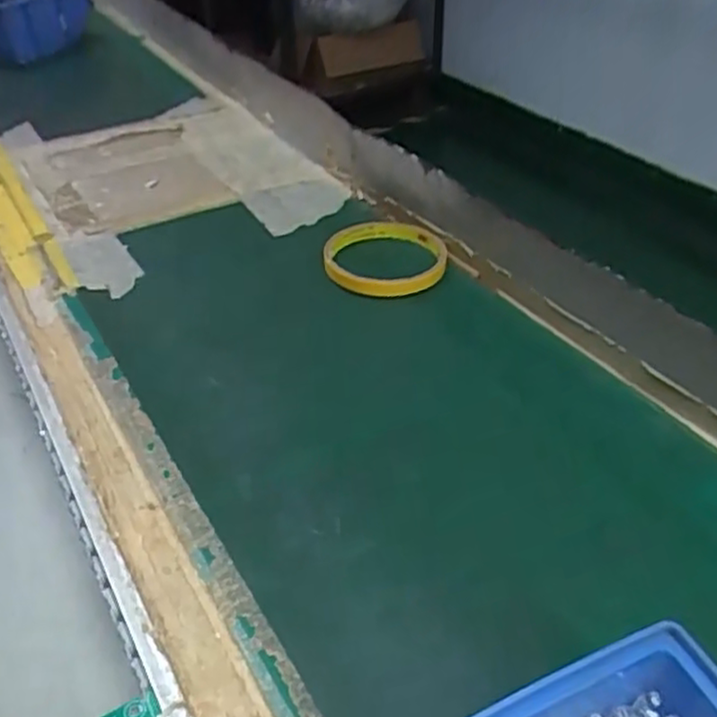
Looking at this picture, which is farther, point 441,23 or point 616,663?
point 441,23

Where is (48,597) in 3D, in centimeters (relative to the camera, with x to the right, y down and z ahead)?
(-19.3, 14.8, 44.6)

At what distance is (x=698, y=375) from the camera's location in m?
0.355

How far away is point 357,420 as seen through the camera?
37.2 centimetres

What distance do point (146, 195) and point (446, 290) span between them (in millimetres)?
283

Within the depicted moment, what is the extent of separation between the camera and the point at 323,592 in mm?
299

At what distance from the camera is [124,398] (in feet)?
1.286

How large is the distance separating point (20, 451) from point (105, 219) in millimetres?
193

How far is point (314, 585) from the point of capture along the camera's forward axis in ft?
0.988

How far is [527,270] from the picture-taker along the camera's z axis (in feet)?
1.446

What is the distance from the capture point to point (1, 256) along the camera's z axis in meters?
0.534

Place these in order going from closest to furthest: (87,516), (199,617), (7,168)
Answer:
(199,617)
(87,516)
(7,168)

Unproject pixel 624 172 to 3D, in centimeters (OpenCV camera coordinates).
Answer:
(68.8, -48.2, 185.4)

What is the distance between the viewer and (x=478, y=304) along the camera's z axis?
461mm

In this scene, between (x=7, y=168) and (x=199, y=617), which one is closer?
(x=199, y=617)

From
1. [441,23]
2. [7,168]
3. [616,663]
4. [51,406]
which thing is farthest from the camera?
[441,23]

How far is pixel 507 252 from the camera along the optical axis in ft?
1.462

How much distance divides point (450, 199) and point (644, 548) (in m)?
0.259

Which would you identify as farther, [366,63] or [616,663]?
[366,63]

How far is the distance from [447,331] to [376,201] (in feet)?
0.564

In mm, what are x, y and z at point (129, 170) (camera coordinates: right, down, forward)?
(-212, -174, 665)

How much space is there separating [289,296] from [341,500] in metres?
0.183

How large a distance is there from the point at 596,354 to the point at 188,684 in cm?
27.1
